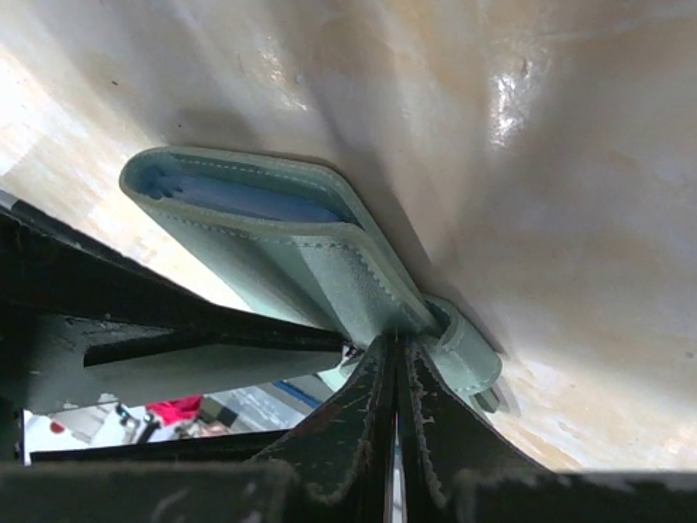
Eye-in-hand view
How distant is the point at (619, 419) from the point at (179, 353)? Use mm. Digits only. 102
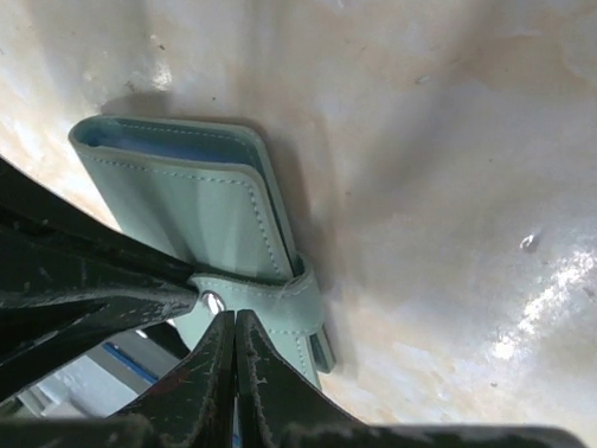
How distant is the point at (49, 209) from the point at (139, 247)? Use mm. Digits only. 30
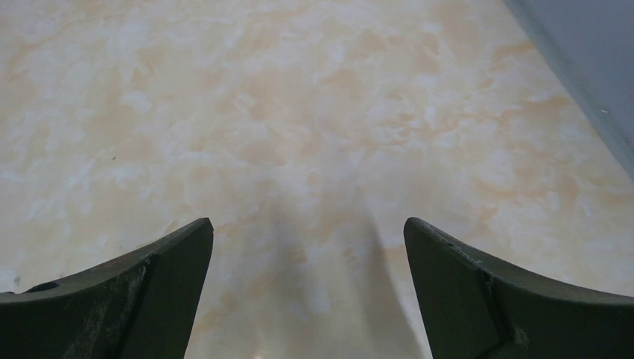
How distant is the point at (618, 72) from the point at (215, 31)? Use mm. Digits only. 305
